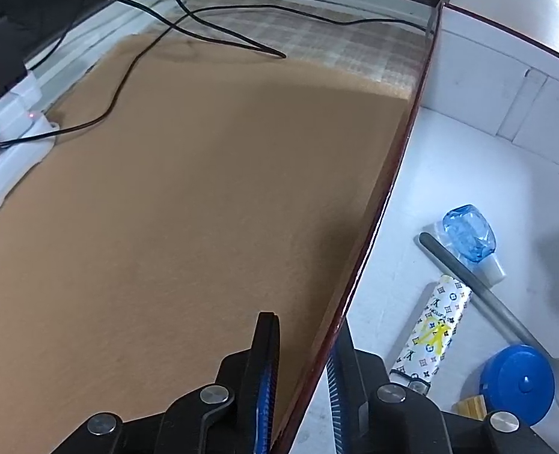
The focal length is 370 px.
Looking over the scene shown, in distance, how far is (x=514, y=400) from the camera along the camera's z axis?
15.4 centimetres

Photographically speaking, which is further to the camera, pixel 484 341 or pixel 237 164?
pixel 237 164

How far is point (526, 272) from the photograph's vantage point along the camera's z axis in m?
0.213

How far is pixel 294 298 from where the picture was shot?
0.206 metres

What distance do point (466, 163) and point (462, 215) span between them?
0.071 meters

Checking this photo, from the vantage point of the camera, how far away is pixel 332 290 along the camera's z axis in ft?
0.685

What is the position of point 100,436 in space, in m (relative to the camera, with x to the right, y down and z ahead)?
(-0.039, 0.045, 0.063)

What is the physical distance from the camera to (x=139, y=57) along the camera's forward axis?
1.134 feet

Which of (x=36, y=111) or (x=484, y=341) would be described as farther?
(x=36, y=111)

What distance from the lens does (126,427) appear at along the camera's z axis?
0.073 metres

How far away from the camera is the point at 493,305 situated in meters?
0.198

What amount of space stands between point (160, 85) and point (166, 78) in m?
0.013

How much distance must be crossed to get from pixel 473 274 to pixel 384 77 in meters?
0.215

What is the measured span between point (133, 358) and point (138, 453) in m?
0.128

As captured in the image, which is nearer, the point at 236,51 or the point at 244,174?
the point at 244,174

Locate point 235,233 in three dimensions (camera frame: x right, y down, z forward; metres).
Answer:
(-0.028, 0.004, 0.229)

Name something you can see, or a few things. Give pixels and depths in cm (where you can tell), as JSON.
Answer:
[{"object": "patterned tube", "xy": [436, 328], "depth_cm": 18.3}, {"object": "clear blue bottle", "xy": [470, 238]}, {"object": "grey spoon", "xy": [490, 298], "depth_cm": 20.0}, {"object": "blue round lid", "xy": [517, 385], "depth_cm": 15.9}]

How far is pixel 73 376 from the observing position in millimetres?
174
